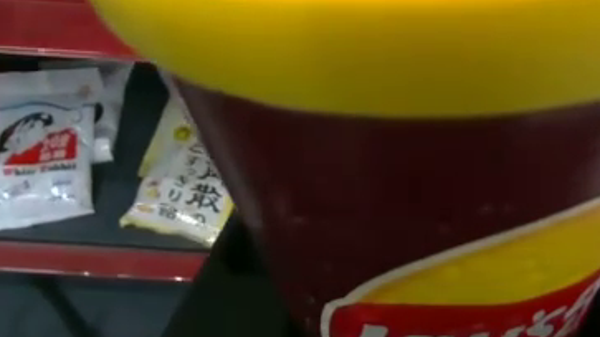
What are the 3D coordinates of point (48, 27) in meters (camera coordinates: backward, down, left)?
(-0.356, -0.087, 0.152)

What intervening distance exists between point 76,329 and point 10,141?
0.451 meters

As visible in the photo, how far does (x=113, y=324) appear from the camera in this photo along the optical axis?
42.18 inches

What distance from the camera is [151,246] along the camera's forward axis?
70.4 cm

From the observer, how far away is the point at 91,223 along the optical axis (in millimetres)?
728

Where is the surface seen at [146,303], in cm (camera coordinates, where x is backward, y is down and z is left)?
(-107.9, 24.5, 27.6)

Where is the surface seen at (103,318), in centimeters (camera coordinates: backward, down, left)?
(-107.7, 26.8, 34.9)

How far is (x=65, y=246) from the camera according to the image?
720 mm

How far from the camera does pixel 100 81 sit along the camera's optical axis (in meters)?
0.783

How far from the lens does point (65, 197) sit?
0.734 meters

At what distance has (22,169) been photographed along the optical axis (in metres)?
0.745

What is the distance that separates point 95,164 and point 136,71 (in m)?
0.156

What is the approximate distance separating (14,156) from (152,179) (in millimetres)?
178

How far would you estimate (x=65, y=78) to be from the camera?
78.8 cm

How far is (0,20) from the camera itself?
35.9 cm
